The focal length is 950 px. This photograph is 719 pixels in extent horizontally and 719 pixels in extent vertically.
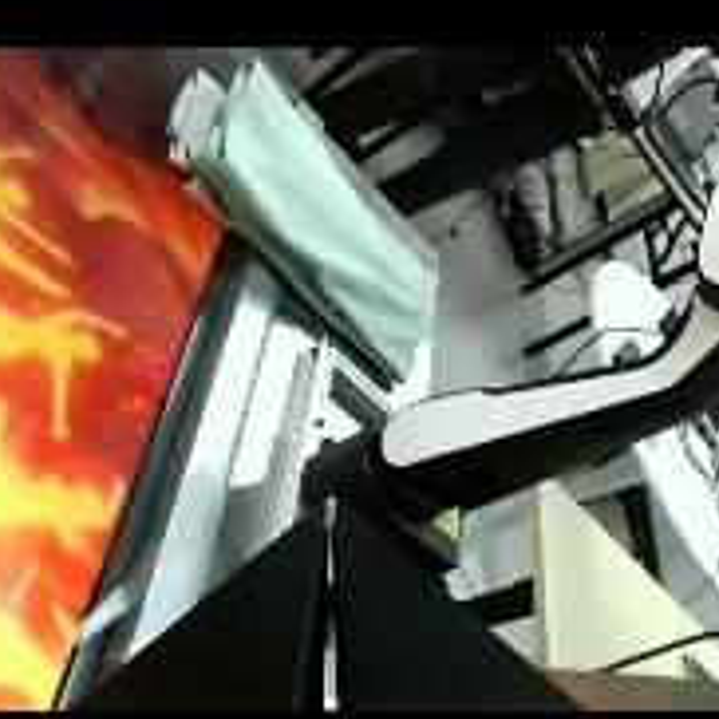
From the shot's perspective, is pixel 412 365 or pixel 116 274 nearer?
pixel 116 274

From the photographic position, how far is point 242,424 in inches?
30.93

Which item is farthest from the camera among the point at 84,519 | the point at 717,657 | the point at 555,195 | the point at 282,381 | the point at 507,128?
the point at 555,195

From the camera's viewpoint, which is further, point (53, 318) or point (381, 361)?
point (381, 361)

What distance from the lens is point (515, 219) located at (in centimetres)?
371.3

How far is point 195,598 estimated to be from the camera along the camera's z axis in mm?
662

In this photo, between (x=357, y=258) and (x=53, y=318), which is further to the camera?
(x=357, y=258)

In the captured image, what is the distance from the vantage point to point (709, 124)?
3.002 metres

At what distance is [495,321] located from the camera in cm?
323.7

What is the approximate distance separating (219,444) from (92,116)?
306 millimetres

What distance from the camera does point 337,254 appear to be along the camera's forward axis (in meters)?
0.982

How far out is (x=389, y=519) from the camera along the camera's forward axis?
0.739 metres

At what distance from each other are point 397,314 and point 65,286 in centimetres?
41.9

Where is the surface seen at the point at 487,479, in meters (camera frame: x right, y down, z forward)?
(0.095, 0.089, 0.701)

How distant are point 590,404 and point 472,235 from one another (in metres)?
2.786

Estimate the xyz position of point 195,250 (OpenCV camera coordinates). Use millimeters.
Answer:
(-148, -98, 855)

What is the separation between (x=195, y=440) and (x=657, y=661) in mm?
734

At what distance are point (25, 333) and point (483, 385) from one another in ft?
7.734

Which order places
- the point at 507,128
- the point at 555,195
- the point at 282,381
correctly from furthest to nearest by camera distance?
1. the point at 555,195
2. the point at 507,128
3. the point at 282,381

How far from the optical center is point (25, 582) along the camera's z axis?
57.0 centimetres

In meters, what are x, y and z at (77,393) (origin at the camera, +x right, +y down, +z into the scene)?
(-0.202, 0.024, 0.671)

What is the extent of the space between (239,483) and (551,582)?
43.9 cm

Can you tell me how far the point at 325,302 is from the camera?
96.9cm
